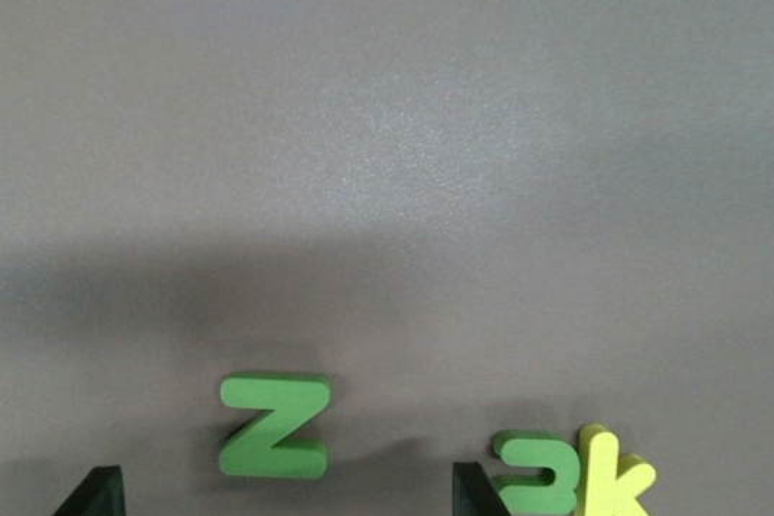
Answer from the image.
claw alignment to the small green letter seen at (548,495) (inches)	3 to the right; 0 down
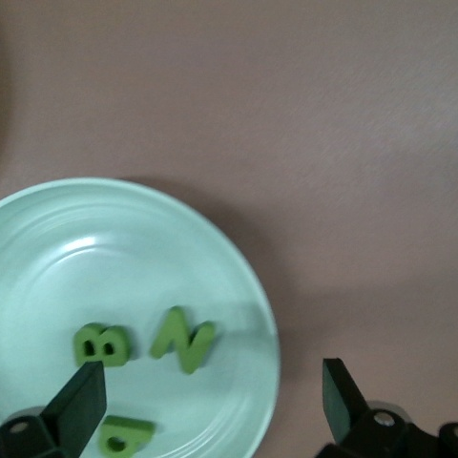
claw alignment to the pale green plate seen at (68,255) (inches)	3 to the left; 2 up
